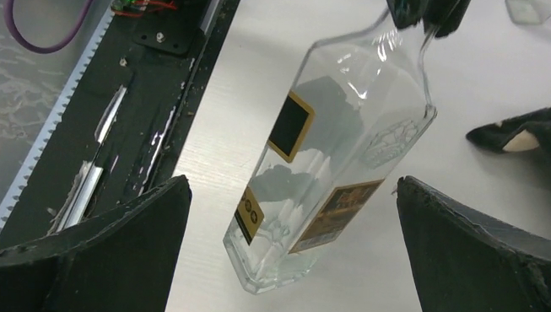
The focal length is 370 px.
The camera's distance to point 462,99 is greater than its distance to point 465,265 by 0.380 m.
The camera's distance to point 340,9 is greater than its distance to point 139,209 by 0.392 m.
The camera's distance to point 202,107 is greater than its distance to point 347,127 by 0.249 m.
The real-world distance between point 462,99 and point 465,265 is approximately 0.443 m.
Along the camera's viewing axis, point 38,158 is 0.399 m out.
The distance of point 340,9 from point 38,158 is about 0.413 m.
